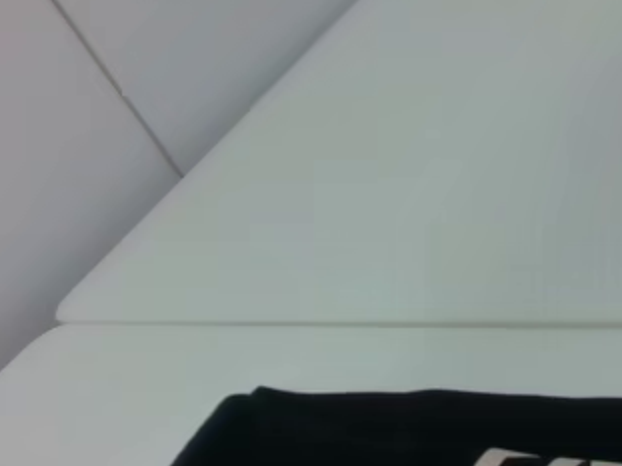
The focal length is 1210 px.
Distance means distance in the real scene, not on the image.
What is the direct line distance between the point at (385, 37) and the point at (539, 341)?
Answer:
505 millimetres
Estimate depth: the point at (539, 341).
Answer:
513 millimetres
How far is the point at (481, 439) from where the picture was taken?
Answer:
471 millimetres
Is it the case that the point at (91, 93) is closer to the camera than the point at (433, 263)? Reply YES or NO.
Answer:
NO
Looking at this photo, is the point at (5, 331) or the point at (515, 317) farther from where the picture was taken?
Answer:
The point at (5, 331)
